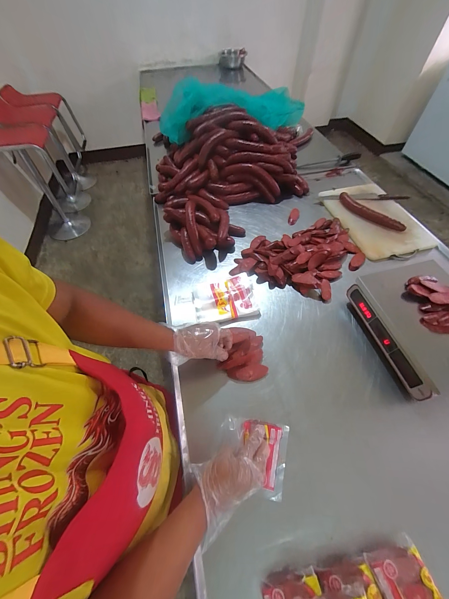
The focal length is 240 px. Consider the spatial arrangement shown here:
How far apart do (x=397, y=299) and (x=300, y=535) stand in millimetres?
635

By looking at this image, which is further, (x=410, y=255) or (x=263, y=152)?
(x=263, y=152)

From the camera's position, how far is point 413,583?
1.345 ft

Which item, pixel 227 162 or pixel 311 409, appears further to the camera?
pixel 227 162

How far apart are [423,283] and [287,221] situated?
0.55 metres

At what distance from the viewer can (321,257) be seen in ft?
2.84

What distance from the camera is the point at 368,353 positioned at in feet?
2.28

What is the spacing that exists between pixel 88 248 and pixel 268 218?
1752 mm

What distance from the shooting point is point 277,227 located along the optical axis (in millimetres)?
1026

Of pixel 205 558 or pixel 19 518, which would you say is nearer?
pixel 19 518

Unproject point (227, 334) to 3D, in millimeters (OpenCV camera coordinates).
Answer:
(9, 94, 640)

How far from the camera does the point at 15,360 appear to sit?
221mm

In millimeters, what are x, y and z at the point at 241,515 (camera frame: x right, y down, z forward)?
(37, 456, 501)

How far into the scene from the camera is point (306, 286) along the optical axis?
811mm

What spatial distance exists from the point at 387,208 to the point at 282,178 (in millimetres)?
467

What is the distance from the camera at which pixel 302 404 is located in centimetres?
62.9

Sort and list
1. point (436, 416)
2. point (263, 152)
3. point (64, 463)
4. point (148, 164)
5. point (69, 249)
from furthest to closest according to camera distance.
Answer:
point (69, 249)
point (148, 164)
point (263, 152)
point (436, 416)
point (64, 463)

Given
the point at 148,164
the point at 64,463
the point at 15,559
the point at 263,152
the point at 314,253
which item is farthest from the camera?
the point at 148,164

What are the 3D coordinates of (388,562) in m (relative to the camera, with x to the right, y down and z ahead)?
(0.298, 0.479, 0.431)

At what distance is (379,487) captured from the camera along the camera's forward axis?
513 mm

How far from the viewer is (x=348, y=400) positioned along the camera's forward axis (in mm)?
627

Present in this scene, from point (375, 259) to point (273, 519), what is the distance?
0.87m

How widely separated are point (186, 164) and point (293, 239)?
65.2 centimetres
